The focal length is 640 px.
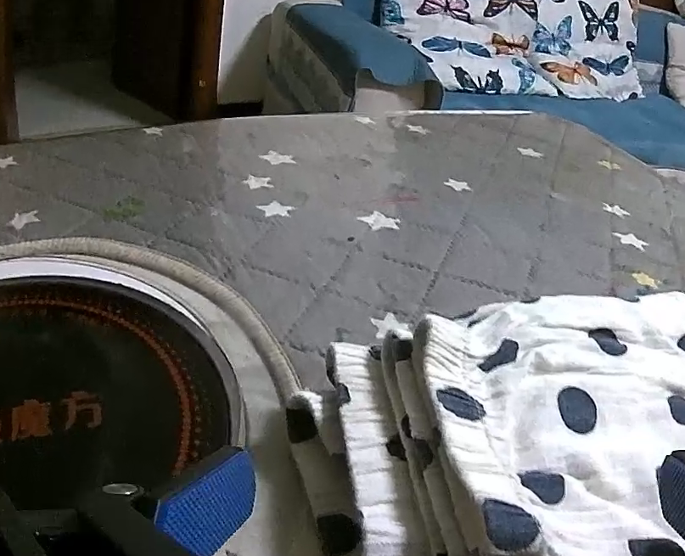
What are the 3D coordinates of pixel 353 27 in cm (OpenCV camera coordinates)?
(1.1, -67.9, 163.1)

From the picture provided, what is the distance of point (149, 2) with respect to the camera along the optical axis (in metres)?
2.326

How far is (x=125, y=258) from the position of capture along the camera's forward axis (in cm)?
37.0

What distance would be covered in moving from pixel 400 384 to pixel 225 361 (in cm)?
10.4

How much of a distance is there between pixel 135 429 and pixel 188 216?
186 millimetres

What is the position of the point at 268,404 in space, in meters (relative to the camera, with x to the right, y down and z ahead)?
(-0.034, 0.056, 0.281)

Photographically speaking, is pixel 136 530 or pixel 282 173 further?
pixel 282 173

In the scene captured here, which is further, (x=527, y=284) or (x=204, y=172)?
(x=204, y=172)

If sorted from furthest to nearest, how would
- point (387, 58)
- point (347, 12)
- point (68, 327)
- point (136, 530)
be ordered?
point (347, 12) → point (387, 58) → point (68, 327) → point (136, 530)

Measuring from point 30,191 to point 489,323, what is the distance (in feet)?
1.152

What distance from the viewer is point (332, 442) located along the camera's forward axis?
9.11 inches

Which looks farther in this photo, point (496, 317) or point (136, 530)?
point (496, 317)

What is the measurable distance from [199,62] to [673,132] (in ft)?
5.545

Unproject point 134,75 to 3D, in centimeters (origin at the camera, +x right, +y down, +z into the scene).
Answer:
(-95.2, -89.0, 261.6)

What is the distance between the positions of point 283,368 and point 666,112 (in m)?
2.413

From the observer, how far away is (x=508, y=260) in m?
0.404

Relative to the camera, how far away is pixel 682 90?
7.835 feet

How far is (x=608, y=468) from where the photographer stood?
0.693ft

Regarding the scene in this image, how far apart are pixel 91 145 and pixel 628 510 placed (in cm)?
48.5

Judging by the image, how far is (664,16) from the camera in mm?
2384

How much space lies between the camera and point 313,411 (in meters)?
0.244

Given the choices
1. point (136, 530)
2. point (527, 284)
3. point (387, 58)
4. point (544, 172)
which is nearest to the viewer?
point (136, 530)

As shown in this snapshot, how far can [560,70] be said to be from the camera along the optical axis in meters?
2.124
